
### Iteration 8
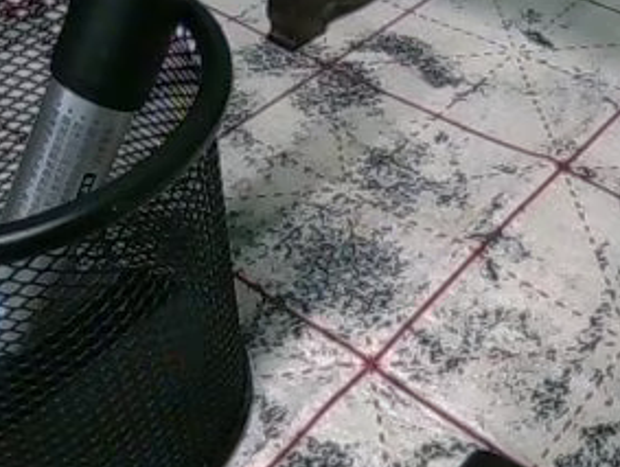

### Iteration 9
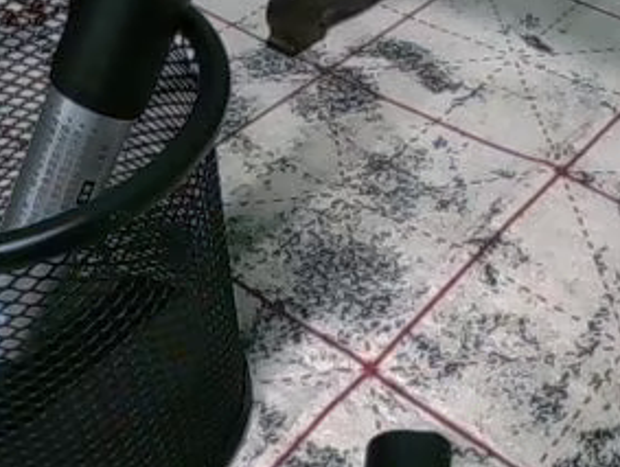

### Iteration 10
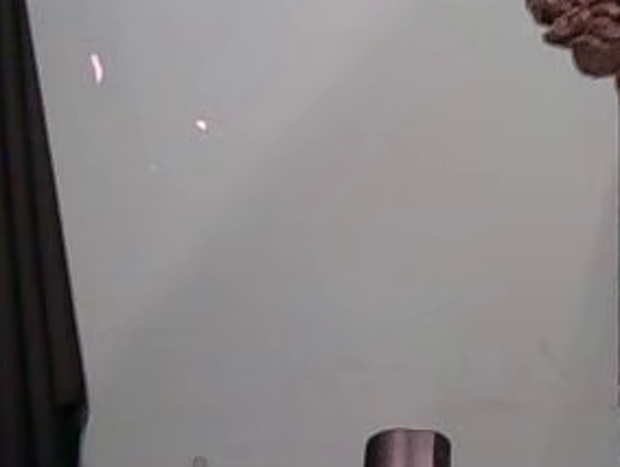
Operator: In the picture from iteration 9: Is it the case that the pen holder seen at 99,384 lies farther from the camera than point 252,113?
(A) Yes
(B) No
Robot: B
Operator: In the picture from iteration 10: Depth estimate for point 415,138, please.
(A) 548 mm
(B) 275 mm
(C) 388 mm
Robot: A
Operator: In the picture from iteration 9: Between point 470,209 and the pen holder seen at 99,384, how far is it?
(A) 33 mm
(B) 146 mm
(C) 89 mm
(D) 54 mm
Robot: B
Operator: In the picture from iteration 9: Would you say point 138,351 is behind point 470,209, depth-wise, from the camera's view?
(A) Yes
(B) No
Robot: B
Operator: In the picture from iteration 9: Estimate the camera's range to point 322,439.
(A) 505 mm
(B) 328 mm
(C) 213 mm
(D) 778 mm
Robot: C
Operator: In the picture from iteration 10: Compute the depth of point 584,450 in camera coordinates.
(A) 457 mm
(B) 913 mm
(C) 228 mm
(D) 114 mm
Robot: A
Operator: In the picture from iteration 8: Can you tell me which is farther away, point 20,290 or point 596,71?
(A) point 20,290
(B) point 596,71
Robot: B
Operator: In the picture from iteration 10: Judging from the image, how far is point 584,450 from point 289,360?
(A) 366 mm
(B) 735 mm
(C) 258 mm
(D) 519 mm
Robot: C
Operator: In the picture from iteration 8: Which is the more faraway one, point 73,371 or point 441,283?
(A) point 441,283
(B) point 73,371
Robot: A
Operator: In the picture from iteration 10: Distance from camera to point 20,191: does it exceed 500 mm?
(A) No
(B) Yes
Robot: B
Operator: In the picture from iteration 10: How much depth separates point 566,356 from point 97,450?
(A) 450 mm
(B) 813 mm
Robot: A
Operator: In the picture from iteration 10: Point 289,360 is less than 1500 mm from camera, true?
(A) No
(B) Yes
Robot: B
